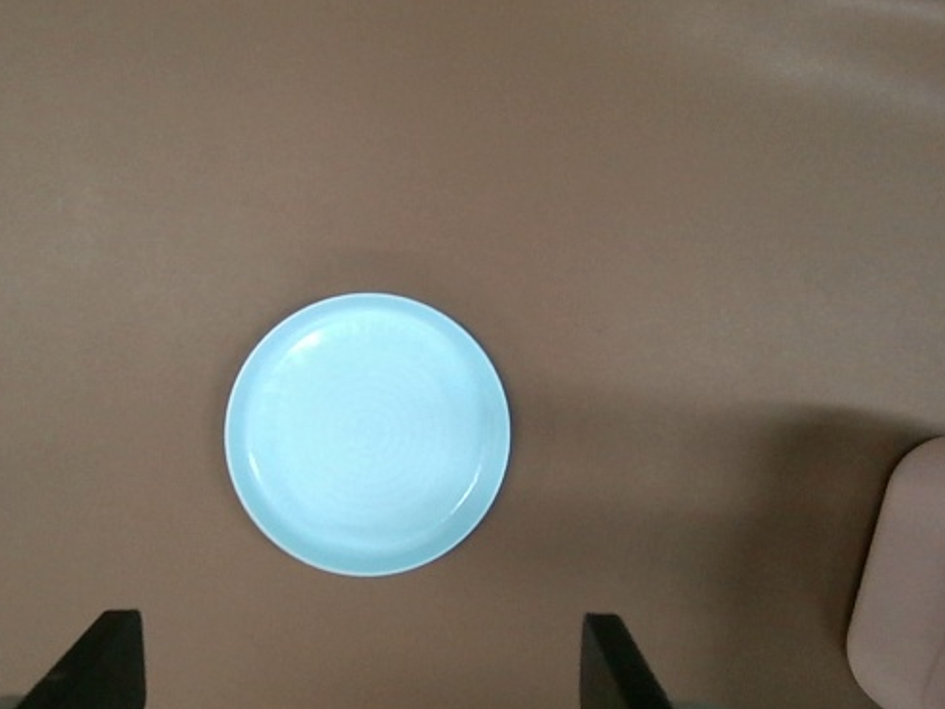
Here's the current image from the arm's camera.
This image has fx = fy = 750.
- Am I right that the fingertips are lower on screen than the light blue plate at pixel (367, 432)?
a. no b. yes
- b.
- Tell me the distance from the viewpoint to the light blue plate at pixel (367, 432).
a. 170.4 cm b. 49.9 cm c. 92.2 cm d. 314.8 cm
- b.
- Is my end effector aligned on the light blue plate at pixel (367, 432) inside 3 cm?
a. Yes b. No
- a.
